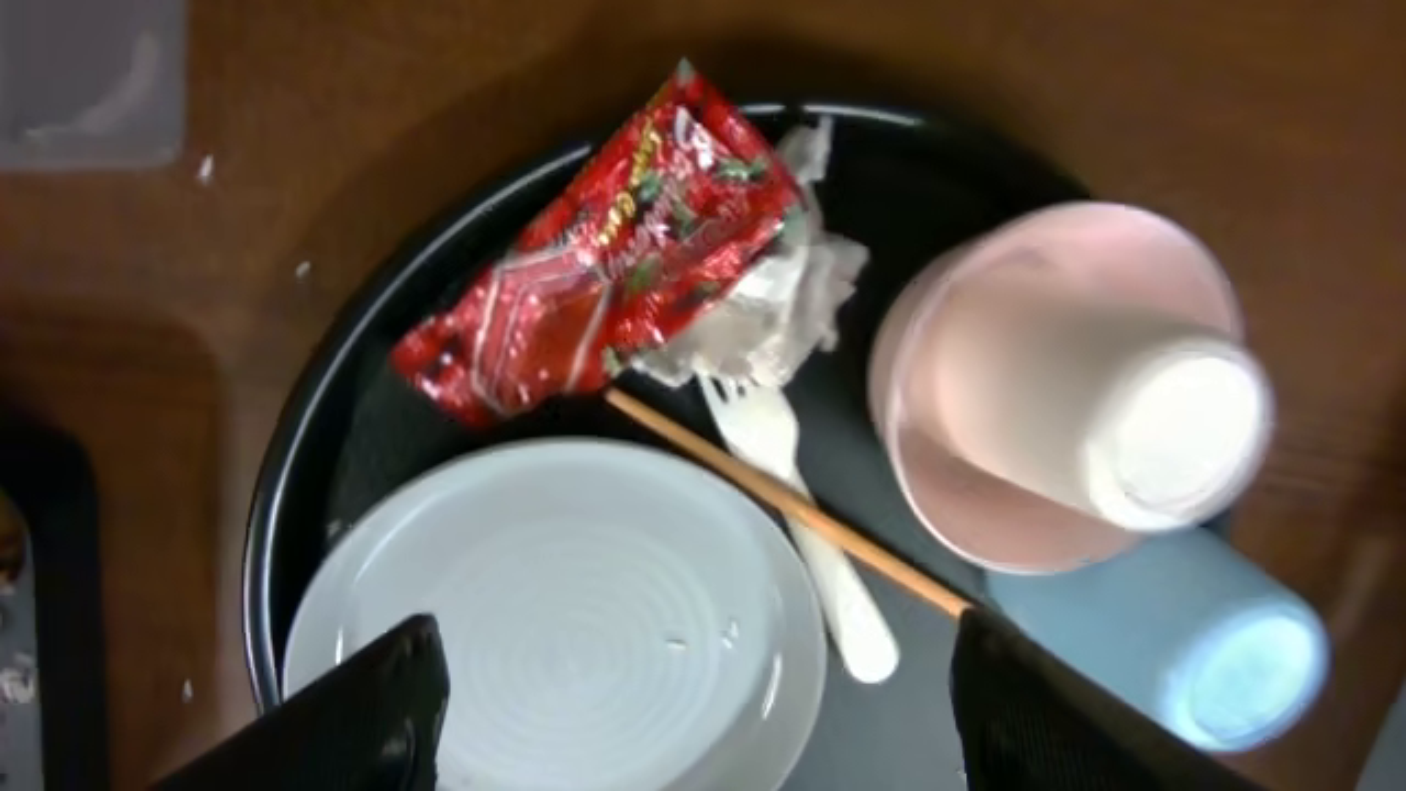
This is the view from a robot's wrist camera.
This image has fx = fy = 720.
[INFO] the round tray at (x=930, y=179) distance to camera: 25.1 cm
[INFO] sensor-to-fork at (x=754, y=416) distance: 25.2 cm
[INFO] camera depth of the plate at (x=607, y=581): 26.5 cm
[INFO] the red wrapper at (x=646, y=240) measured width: 5.3 cm
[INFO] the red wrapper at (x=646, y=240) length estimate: 13.0 cm
